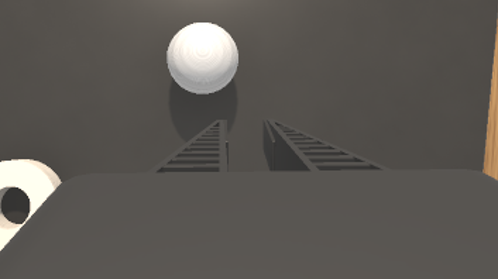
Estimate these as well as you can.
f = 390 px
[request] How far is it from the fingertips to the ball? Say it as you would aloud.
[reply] One hundred twenty-five millimetres
